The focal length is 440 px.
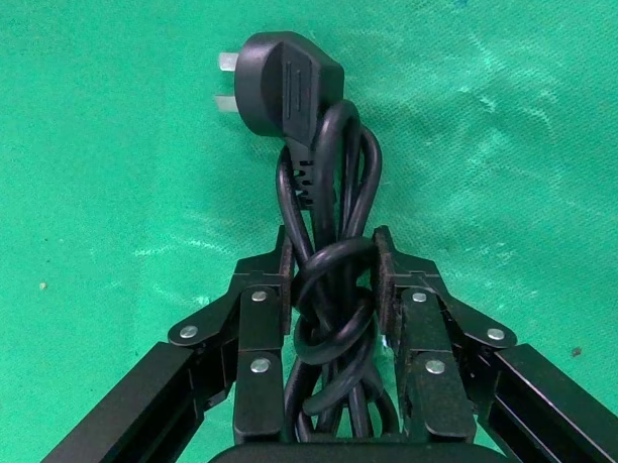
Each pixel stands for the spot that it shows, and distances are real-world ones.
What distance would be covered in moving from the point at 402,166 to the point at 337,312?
0.06 metres

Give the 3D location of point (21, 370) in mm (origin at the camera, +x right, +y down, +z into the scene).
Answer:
(-133, 65, 201)

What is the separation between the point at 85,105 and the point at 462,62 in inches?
5.66

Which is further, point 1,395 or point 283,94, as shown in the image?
point 1,395

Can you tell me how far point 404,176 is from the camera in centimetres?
16.7

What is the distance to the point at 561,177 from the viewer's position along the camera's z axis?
158 mm

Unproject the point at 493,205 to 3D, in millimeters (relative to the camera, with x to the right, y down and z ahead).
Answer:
(68, -10, 163)

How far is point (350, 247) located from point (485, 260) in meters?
0.06

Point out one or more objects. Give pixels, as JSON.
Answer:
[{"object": "data cable", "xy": [329, 172]}]

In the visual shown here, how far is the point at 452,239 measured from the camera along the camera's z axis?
0.17 metres

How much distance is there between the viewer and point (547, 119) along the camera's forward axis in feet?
0.51

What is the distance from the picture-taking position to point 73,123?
0.18 meters

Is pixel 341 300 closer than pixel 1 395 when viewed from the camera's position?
Yes

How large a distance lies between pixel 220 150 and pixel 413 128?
7.3 centimetres

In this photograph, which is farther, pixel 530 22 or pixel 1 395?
pixel 1 395

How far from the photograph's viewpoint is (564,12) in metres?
0.15

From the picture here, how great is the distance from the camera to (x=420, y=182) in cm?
16.6

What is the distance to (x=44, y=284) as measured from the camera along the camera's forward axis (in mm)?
191
